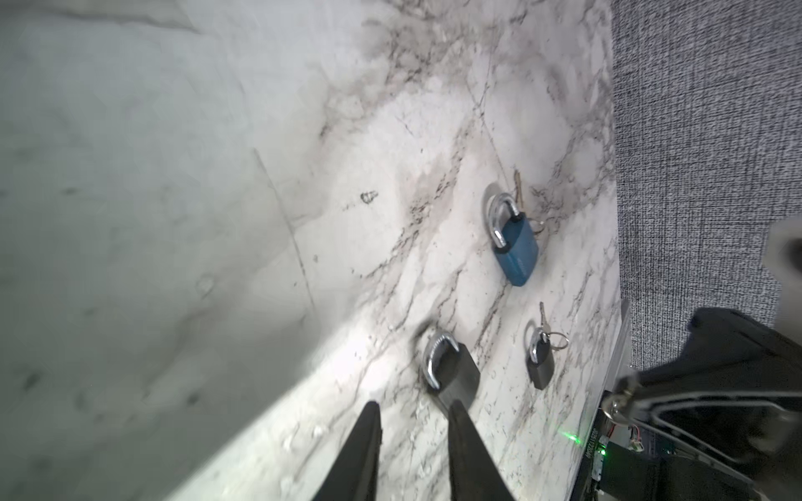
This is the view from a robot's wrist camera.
Prompt: Moving straight at a fixed speed, which of the grey padlock @ (449,366) or the small black padlock @ (539,353) would take the camera fewer seconds to touch?
Response: The grey padlock

Prompt: Would it be incorrect to say the small black padlock @ (539,353) sits farther from the lens than the grey padlock @ (449,366)?
Response: No

